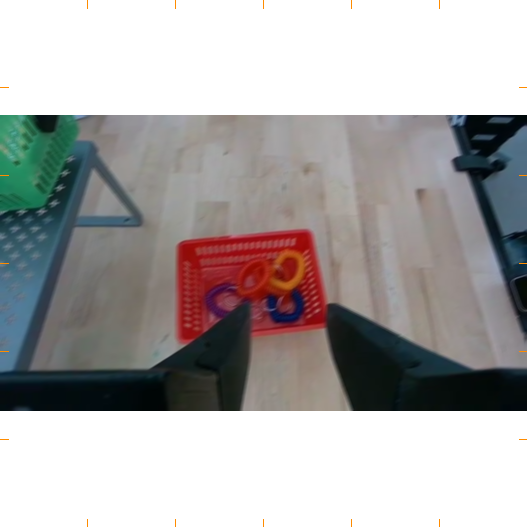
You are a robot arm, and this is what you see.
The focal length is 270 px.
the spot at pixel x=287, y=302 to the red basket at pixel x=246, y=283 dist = 6 centimetres
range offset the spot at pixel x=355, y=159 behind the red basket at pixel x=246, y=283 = 9 centimetres
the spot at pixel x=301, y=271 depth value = 31 centimetres
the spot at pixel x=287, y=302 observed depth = 33 centimetres
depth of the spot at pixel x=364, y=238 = 37 centimetres
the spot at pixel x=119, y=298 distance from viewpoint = 33 centimetres
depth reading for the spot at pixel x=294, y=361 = 31 centimetres
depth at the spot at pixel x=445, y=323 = 33 centimetres
